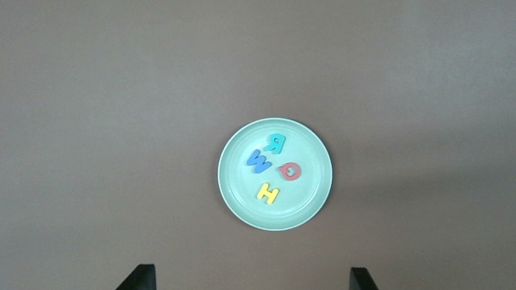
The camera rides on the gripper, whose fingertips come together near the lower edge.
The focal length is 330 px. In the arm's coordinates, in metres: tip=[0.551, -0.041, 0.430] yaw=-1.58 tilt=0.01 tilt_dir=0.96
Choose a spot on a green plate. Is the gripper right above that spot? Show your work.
Green plate: pixel (274, 175)
Where the gripper would land: (271, 174)
Offset right in the picture ≈ 0.006 m
Offset up in the picture ≈ -0.001 m
Picture right, in the arm's axes = (cos(yaw), sin(yaw)) = (cos(-1.58), sin(-1.58)) = (-0.009, -1.000)
Picture up, in the arm's axes = (-sin(yaw), cos(yaw)) = (1.000, -0.009)
Move = offset right × picture right + offset up × picture up = 0.006 × (-0.009, -1.000) + (-0.001) × (1.000, -0.009) = (-0.001, -0.006) m
Target = tip + move = (0.551, -0.041) + (-0.001, -0.006) = (0.550, -0.047) m
Distance to move = √((-0.001)² + (-0.006)²) = 0.006 m
Lined up (within 0.02 m)? 0.006 < 0.02, so yes
